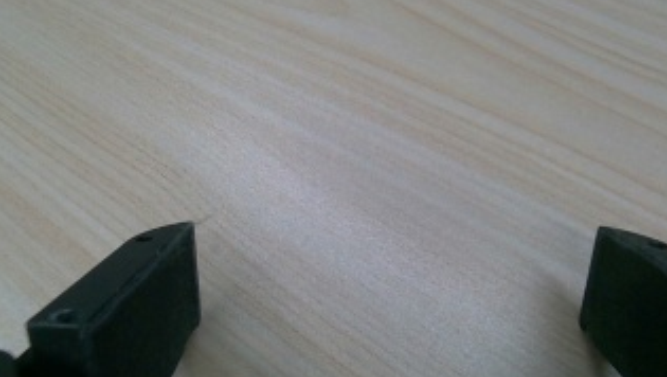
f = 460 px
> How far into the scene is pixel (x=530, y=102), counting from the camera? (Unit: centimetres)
13 centimeters
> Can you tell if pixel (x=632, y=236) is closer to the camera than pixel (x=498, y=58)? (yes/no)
yes
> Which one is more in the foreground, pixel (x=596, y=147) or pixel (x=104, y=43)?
pixel (x=596, y=147)
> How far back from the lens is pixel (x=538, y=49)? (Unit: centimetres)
14 centimeters
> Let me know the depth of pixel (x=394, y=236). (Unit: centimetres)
11 centimeters
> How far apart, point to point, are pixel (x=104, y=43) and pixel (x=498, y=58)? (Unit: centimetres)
12 centimeters
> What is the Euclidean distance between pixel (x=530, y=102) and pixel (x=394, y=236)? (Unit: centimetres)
6 centimeters
